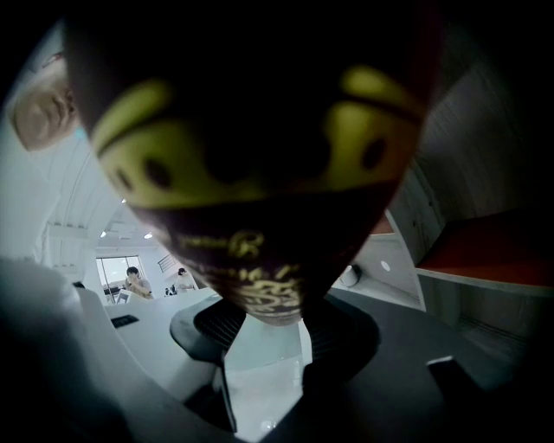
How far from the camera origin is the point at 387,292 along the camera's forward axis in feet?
1.368

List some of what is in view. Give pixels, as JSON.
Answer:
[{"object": "book", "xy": [260, 165]}]
